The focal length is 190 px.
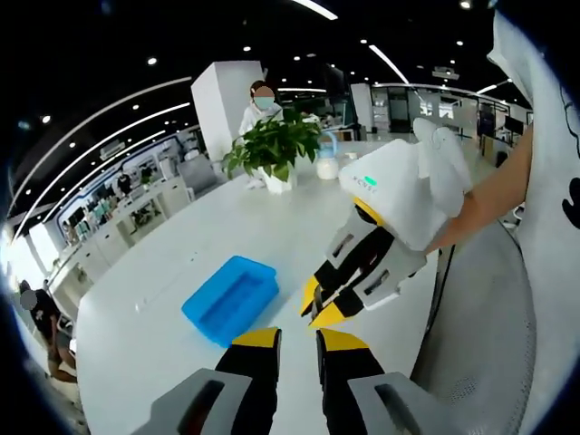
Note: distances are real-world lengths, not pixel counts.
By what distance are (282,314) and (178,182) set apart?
2486mm

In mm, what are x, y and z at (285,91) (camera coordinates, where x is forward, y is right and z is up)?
(4251, -410, 4010)

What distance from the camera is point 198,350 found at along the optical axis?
0.27 m

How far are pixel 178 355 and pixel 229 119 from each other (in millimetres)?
2977

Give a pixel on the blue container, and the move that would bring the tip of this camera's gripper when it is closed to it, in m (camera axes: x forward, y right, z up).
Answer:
(231, 297), offset (0.247, -0.146, -0.073)

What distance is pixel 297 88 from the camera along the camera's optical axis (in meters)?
4.27

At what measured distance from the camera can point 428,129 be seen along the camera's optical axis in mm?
73

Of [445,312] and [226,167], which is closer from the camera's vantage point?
[445,312]

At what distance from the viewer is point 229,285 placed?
15.14 inches

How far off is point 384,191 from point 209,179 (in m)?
2.59

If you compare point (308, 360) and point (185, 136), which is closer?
point (308, 360)

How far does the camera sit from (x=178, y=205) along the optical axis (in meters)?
2.15

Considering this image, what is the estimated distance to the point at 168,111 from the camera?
2.97 m

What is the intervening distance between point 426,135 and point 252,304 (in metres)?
0.32

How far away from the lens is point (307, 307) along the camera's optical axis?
0.19m

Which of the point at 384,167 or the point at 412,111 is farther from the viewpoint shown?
the point at 412,111

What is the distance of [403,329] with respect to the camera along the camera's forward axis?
0.24m

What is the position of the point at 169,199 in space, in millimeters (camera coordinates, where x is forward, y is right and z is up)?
(2060, -1733, 454)
